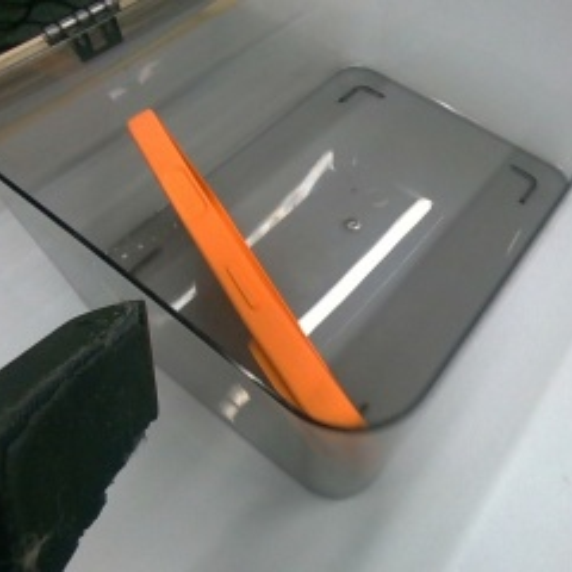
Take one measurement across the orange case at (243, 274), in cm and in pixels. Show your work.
Actual size ≈ 1.4 cm
Edge pixels: (223, 287), (259, 264)
Apparent size = √((259 - 223)² + (287 - 264)²) = 43 px
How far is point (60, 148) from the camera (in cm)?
21.7
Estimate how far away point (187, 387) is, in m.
0.22
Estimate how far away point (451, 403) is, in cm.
22.6
